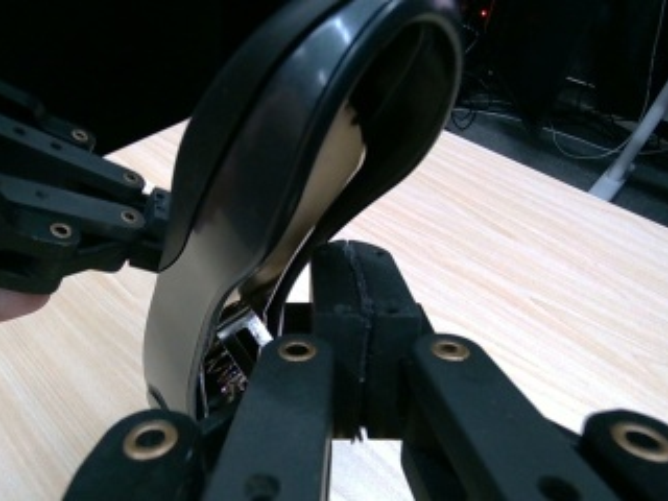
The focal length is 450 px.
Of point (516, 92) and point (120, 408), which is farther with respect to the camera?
point (516, 92)

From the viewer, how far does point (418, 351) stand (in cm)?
7.4

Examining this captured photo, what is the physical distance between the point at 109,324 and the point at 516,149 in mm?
1653

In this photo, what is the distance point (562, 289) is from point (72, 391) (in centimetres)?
35.0

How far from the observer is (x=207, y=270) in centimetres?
8.3

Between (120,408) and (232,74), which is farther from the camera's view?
(120,408)

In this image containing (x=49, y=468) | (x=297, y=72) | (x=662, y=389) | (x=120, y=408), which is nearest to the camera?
(x=297, y=72)

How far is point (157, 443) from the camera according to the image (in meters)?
0.059

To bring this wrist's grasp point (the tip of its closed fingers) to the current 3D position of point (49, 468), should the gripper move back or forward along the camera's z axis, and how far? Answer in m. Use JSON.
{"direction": "forward", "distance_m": 0.117}

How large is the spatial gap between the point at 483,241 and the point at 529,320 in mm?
81

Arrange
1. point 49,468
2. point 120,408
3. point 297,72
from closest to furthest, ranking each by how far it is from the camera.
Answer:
point 297,72 < point 49,468 < point 120,408

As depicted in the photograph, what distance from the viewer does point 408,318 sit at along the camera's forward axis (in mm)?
80

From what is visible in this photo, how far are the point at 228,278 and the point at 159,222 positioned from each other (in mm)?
86

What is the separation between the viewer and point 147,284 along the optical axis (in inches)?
12.73

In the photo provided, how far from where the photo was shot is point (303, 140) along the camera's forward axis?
62 millimetres

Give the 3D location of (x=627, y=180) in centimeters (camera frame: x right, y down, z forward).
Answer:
(97.9, -23.4, 157.5)

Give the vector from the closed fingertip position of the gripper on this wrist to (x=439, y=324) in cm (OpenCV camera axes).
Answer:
(7.1, 4.3, 20.9)

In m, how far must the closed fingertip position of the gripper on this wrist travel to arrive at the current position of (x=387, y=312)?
0.031

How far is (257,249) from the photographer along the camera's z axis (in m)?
0.071

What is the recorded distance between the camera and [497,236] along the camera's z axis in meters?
0.393

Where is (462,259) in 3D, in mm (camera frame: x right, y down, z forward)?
(102, 8, 369)

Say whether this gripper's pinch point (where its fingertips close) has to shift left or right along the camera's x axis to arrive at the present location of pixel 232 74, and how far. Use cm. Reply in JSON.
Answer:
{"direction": "left", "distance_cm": 1.7}

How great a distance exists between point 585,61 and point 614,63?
108 mm

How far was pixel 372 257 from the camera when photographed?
0.109 metres

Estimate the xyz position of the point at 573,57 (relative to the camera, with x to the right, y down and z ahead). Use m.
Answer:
(0.694, -0.563, 1.361)

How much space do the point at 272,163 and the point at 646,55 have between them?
1919 mm
